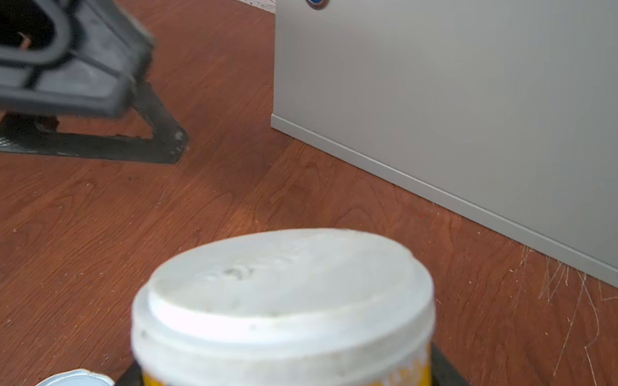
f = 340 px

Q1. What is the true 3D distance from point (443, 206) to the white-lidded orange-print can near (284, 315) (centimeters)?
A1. About 36.8 cm.

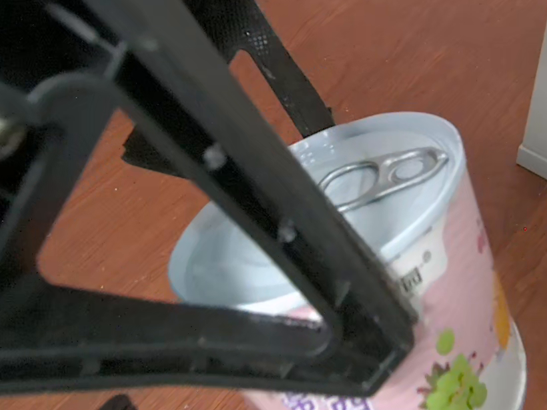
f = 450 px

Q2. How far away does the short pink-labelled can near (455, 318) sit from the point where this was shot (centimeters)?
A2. About 8.4 cm.

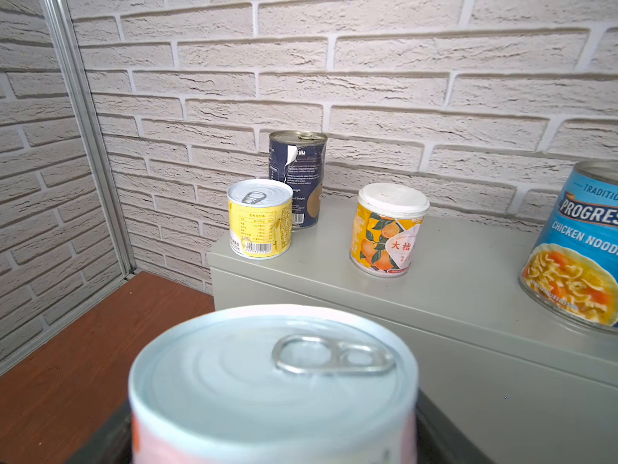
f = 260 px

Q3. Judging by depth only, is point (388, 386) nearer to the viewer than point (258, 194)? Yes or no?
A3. Yes.

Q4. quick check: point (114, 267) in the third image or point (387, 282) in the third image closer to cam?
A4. Point (387, 282) in the third image.

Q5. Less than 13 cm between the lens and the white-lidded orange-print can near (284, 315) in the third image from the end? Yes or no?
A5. Yes.

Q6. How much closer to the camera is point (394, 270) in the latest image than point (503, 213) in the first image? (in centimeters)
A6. 8.0 cm.

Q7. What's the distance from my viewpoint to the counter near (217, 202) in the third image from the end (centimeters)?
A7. About 36.4 cm.

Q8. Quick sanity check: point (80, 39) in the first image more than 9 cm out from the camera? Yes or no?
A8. No.

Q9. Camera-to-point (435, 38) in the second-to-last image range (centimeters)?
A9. About 47.8 cm.

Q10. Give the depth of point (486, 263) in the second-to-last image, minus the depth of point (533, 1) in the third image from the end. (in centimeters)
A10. -13.9 cm.

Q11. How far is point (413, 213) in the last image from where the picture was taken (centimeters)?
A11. About 25.3 cm.

